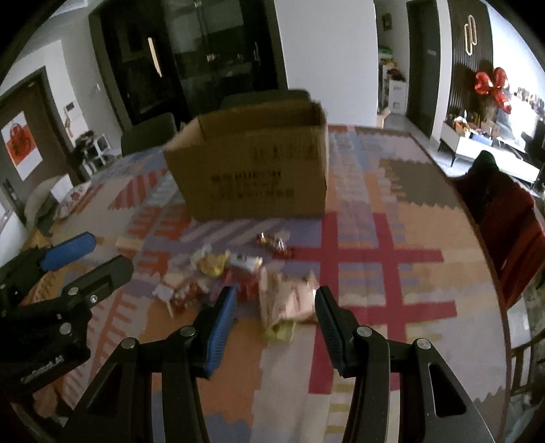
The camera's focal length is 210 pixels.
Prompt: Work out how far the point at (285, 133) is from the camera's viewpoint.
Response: ~223 millimeters.

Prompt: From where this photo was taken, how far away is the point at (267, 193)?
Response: ~300 millimeters.

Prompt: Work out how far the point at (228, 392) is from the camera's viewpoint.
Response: ~182 millimeters.

